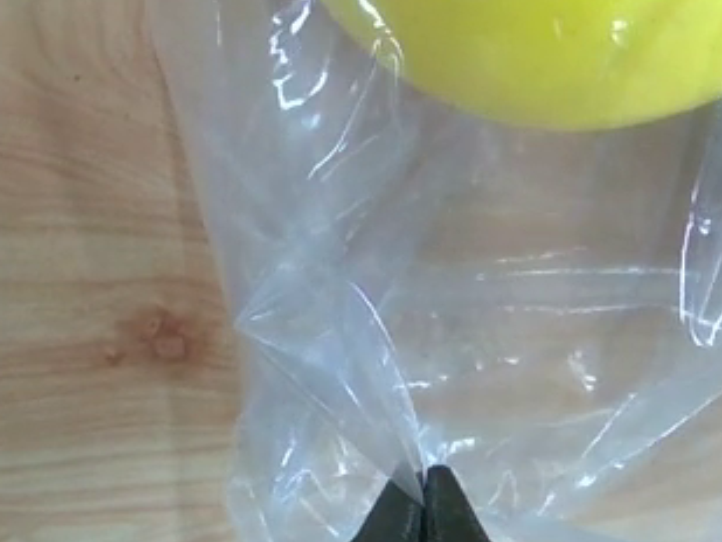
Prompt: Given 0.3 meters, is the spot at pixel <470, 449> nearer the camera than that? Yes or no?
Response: yes

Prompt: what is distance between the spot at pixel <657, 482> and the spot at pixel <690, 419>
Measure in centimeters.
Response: About 1.7 centimeters apart.

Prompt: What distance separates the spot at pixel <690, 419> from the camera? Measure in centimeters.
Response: The spot at pixel <690, 419> sits about 20.3 centimeters away.

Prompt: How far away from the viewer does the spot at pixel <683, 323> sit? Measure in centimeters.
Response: 19.4 centimeters from the camera.

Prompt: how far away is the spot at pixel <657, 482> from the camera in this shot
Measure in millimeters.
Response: Somewhere near 207 millimeters.

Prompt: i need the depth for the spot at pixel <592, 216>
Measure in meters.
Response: 0.179 meters.

